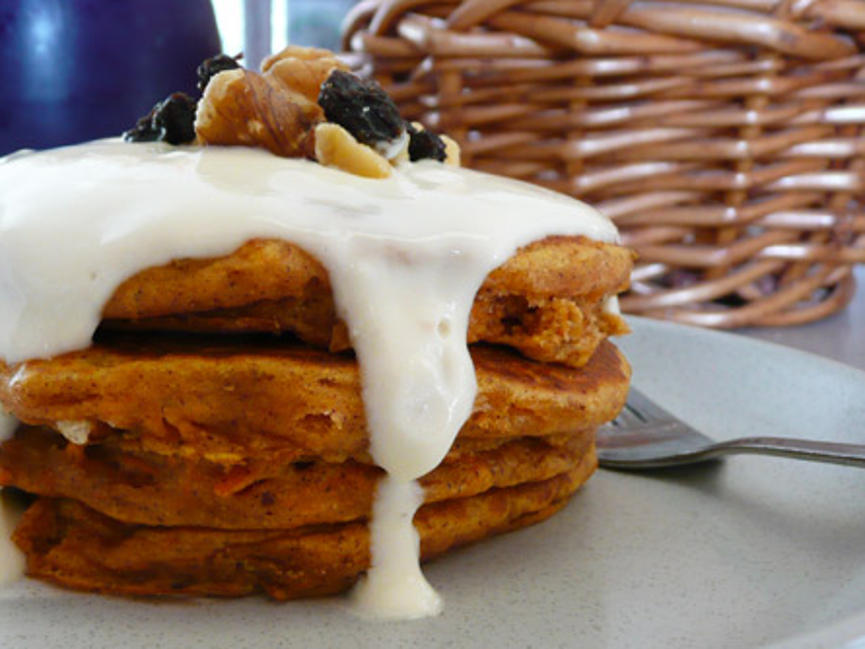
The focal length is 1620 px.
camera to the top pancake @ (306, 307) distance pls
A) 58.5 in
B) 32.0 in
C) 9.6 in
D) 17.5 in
C
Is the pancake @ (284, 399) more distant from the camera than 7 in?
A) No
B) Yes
B
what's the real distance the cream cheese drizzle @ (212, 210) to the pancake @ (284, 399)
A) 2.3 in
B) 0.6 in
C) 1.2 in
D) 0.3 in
C
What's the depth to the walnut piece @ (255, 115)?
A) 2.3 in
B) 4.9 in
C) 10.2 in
C
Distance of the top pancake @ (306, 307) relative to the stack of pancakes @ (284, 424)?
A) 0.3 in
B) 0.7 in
B
